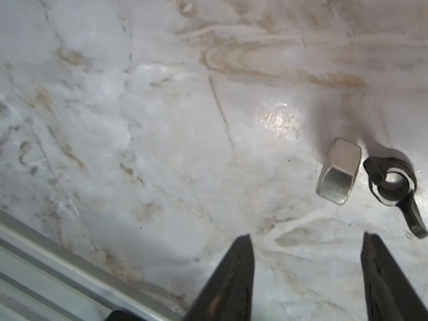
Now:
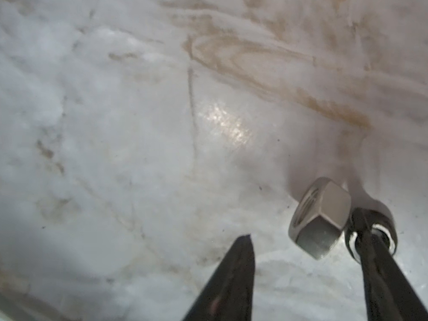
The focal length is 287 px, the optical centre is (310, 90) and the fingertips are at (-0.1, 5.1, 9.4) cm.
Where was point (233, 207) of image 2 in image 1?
[272, 181]
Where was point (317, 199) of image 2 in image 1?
[330, 156]
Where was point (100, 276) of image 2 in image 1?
[189, 257]
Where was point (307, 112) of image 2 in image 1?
[310, 87]
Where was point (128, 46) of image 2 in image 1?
[161, 73]
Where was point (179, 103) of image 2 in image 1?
[209, 108]
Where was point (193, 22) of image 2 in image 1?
[202, 40]
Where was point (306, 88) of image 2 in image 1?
[303, 67]
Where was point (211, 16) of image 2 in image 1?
[214, 31]
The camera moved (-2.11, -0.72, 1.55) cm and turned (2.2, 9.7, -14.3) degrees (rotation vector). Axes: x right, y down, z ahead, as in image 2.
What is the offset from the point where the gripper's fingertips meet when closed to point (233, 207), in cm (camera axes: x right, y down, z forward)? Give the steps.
In image 1: (272, 181)
Lens distortion: small
Corrected for the turn = (272, 181) rotated by (-2.2, -9.7, 14.3) degrees = (196, 178)
Disparity in x = 196 − 233 = -37 px
Pixels from centre = 196 − 310 = -114 px
Depth = (focal length × move right − pixels from centre × move ahead) ÷ disparity = (287 × (-2.11) − (-114) × 1.55) ÷ (-37) = (-605.57 − (-176.7)) ÷ (-37) = -428.87 ÷ (-37) = 11.6 cm
Right of the camera ≈ -3.1 cm
Down from the camera ≈ 4.4 cm
From the fingertips = (right, down, depth) − fingertips = (-3.1, 4.4, 11.6) − (-0.1, 5.1, 9.4) = (-3.0, -0.7, 2.2) cm
If I closed now, would that point be between the fingertips? no
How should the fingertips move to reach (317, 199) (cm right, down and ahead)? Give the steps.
In image 1: (330, 156)
Lens distortion: small
Corrected for the turn = (330, 156) rotated by (-2.2, -9.7, 14.3) degrees = (263, 165)
Disparity in x = 263 − 317 = -54 px
Pixels from centre = 263 − 310 = -47 px
Depth = (focal length × move right − pixels from centre × move ahead) ÷ disparity = (287 × (-2.11) − (-47) × 1.55) ÷ (-54) = (-605.57 − (-72.85)) ÷ (-54) = -532.72 ÷ (-54) = 9.9 cm
Right of the camera ≈ 0.2 cm
Down from the camera ≈ 3.5 cm
From the fingertips = (right, down, depth) − fingertips = (0.2, 3.5, 9.9) − (-0.1, 5.1, 9.4) = (0.3, -1.6, 0.5) cm
If I closed now, would that point be between the fingertips? maybe
